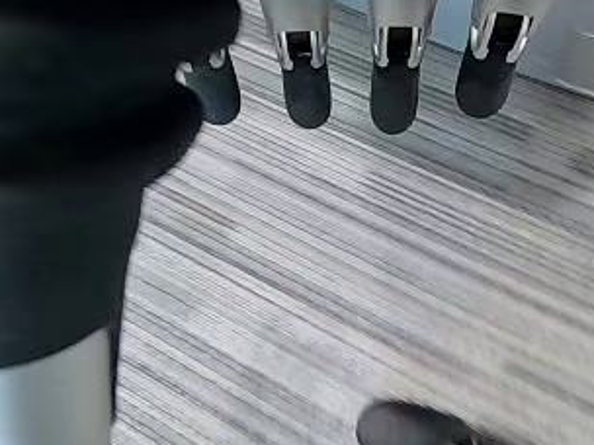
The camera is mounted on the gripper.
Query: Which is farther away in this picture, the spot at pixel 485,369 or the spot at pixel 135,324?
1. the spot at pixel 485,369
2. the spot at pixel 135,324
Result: 2
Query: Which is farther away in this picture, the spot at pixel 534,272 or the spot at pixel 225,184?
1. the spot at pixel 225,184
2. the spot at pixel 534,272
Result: 1
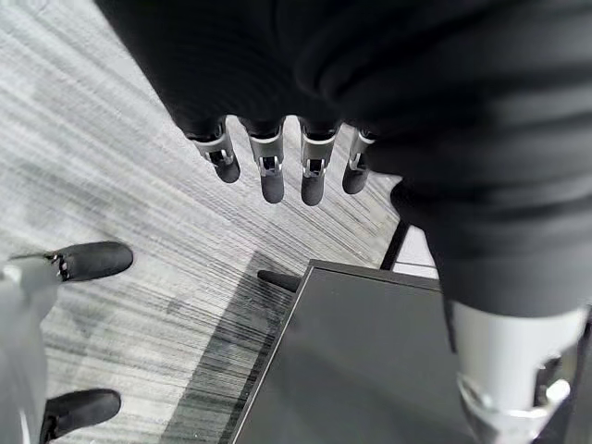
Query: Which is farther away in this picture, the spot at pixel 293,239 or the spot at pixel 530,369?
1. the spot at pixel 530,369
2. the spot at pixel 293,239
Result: 2
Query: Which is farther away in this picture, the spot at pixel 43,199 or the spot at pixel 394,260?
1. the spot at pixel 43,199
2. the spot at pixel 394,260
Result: 2
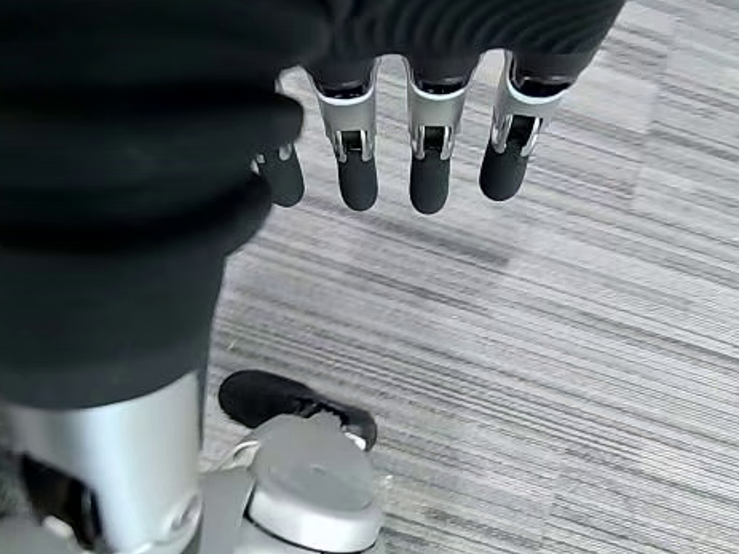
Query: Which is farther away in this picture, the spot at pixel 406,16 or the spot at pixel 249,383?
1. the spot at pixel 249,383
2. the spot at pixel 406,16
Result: 1
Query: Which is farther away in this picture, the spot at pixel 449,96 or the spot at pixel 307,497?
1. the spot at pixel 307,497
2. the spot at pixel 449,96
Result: 1
